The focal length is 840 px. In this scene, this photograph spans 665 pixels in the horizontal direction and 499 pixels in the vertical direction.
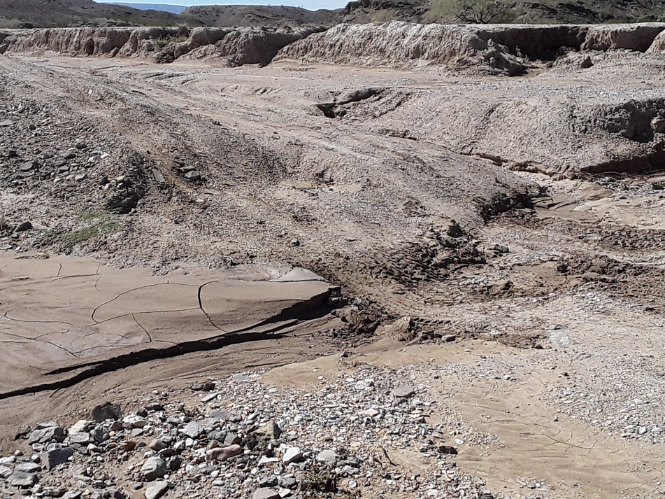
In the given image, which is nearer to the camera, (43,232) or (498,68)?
(43,232)

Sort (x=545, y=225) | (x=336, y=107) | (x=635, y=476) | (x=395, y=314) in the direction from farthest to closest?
1. (x=336, y=107)
2. (x=545, y=225)
3. (x=395, y=314)
4. (x=635, y=476)

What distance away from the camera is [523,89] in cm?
1566

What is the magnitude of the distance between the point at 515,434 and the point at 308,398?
142cm

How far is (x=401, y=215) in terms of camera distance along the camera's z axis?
33.4 ft

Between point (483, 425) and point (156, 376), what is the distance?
7.91 feet

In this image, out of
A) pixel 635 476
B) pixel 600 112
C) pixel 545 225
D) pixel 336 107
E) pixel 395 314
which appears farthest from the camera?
pixel 336 107

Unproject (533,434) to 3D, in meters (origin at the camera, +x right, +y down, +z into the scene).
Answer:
(1.30, 1.21, 5.62)

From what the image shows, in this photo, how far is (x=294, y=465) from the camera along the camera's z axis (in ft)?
16.7

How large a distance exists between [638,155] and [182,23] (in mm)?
35623

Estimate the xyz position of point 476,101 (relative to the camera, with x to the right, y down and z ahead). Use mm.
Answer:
(2458, -2549, 14789)

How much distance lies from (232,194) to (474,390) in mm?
4778

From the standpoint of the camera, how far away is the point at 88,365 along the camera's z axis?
20.6 ft

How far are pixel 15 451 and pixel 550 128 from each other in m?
10.5

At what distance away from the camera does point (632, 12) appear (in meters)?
32.1

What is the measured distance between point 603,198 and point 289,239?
210 inches

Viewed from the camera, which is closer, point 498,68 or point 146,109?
point 146,109

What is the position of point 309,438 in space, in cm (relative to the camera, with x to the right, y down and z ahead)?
(-15, 122, 541)

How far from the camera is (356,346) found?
278 inches

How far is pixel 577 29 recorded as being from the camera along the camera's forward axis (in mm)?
19686

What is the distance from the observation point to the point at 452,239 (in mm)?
9861

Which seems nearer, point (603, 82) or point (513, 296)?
point (513, 296)

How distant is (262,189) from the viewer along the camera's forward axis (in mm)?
10525
